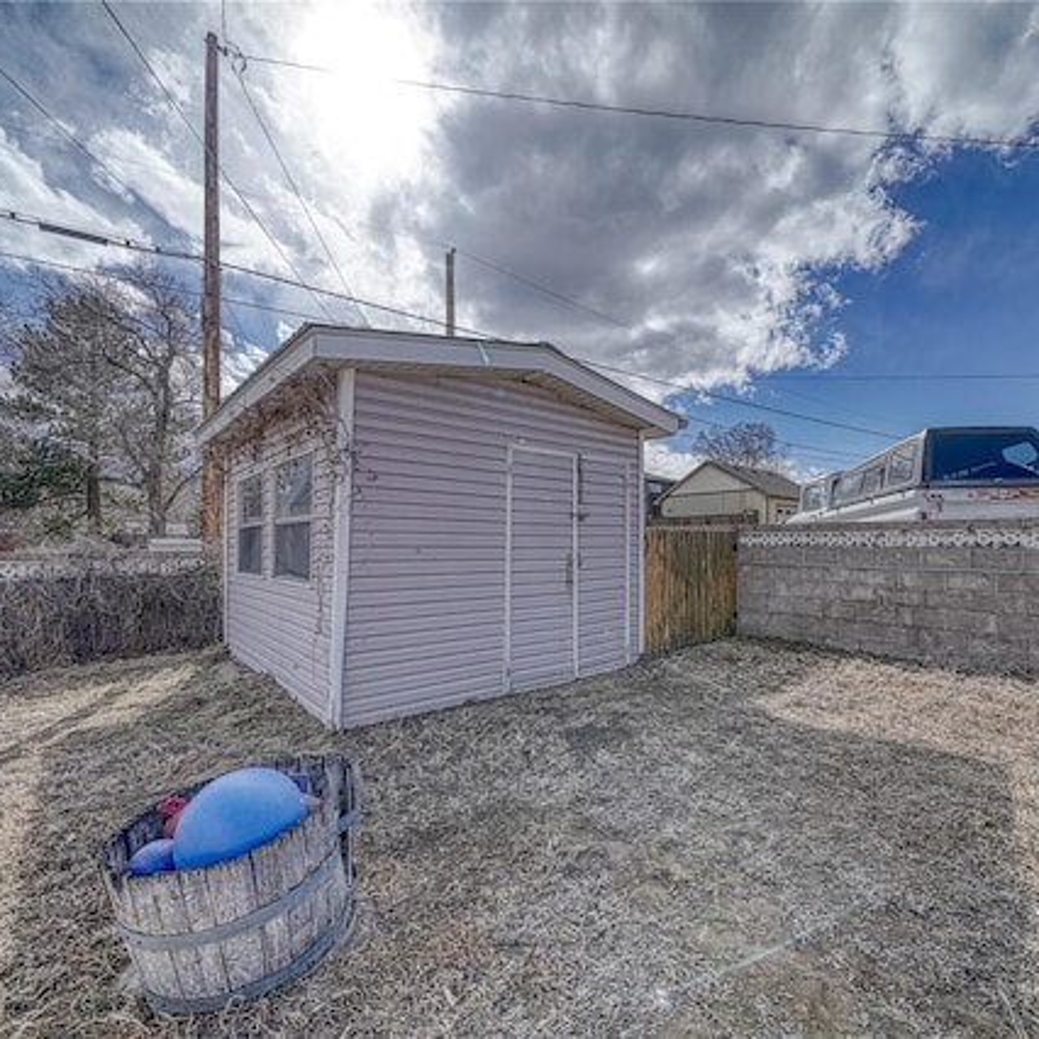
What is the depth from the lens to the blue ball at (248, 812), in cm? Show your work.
Edge pixels: (172, 858), (304, 792)
Actual span parallel to the image plane ~ 43.5 cm
Span in pixels = sqrt((304 - 172)**2 + (858 - 792)**2) = 148 px
Focal length ~ 550 px
Depth = focal length * actual span / span in pixels = 550 * 43.5 / 148 = 161.7 cm
